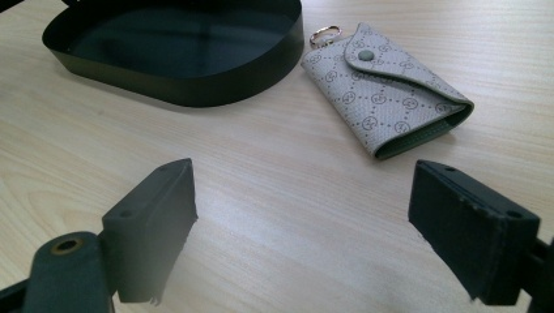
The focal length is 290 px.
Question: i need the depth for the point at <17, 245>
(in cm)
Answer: 17.5 centimeters or so.

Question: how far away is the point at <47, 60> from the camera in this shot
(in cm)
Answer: That's 32.6 centimeters.

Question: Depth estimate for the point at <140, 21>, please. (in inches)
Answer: The point at <140, 21> sits about 13.4 inches away.

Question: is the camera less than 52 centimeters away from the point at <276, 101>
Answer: Yep.

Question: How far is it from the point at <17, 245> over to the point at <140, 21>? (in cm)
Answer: Around 27.5 centimeters.

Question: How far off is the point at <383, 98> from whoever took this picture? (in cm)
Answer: Around 17.1 centimeters.

